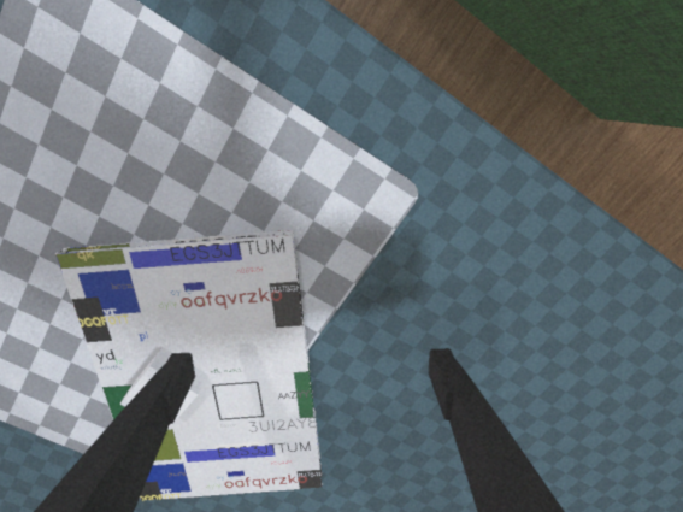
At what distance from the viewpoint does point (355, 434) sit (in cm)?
28.3

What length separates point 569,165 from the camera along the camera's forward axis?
1.090 metres

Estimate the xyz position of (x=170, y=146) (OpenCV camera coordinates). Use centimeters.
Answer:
(-8.7, -5.6, 20.1)

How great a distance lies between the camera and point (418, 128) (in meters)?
0.207

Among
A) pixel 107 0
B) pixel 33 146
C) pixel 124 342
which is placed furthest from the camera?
pixel 124 342

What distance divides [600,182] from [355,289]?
1.133 metres

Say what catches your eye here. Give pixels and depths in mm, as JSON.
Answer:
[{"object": "book", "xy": [228, 341], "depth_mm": 236}]

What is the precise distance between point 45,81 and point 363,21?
2.960 feet

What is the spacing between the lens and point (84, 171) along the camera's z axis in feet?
0.670

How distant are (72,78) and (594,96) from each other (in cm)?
107.1

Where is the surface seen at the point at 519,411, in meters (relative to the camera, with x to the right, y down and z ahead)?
(0.120, 0.105, 0.281)

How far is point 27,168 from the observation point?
202mm

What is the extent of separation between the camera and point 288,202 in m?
0.215

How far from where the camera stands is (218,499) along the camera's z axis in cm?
30.2

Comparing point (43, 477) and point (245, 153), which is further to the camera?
point (43, 477)

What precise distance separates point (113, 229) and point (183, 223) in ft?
0.126

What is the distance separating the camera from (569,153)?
107.7 cm
